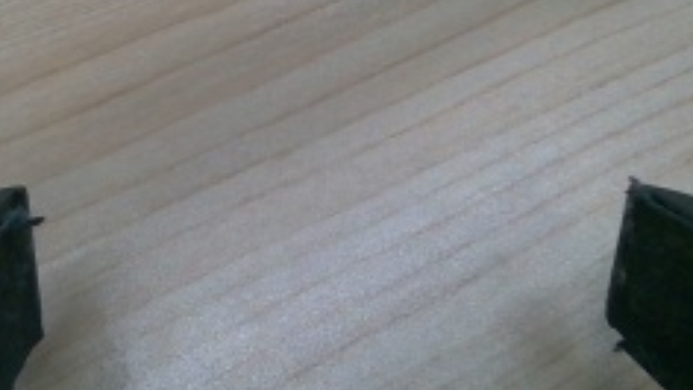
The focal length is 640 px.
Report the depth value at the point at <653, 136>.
0.132m
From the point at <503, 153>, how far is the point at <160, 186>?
0.065m
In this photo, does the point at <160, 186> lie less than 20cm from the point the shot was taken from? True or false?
True
